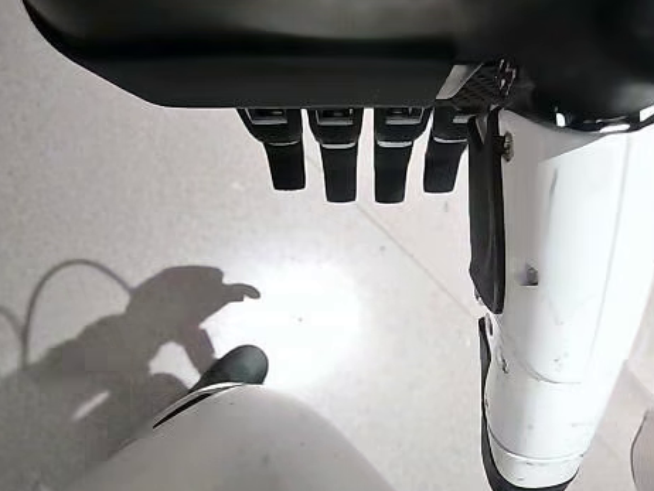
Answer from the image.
[request] Say the depth of pixel (96, 426). Roughly is fine.
[reply] Approximately 26 in.
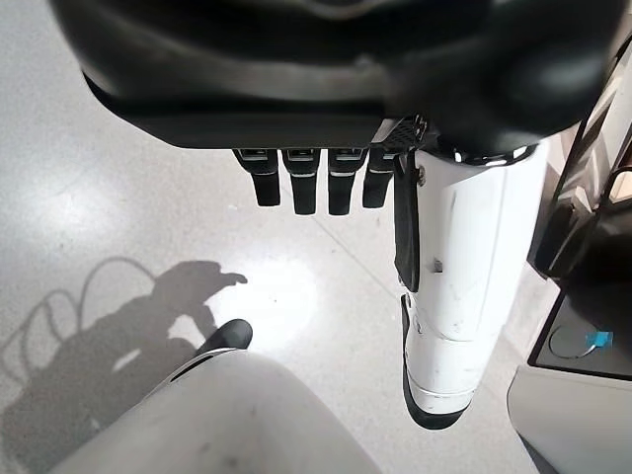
[request] Say the depth of pixel (468, 456). Roughly is fine.
[reply] Approximately 31 in.
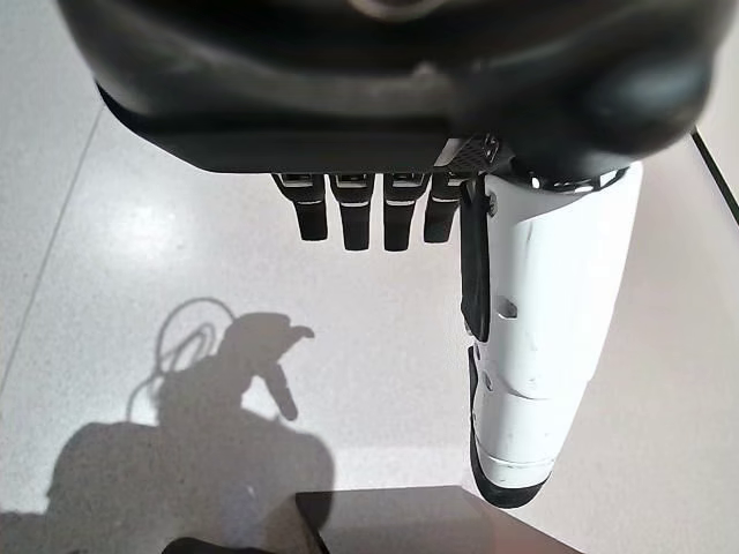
[request] Say the depth of pixel (449, 469). Roughly is fine.
[reply] Approximately 23 in.
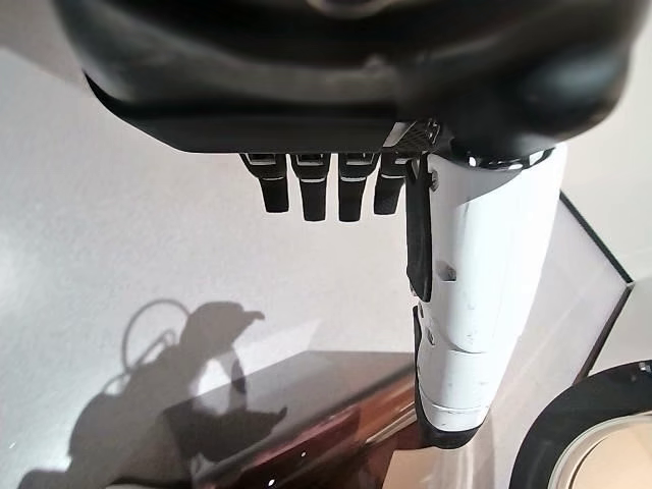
[request] Say the depth of pixel (236, 255). Roughly is fine.
[reply] Approximately 24 in.
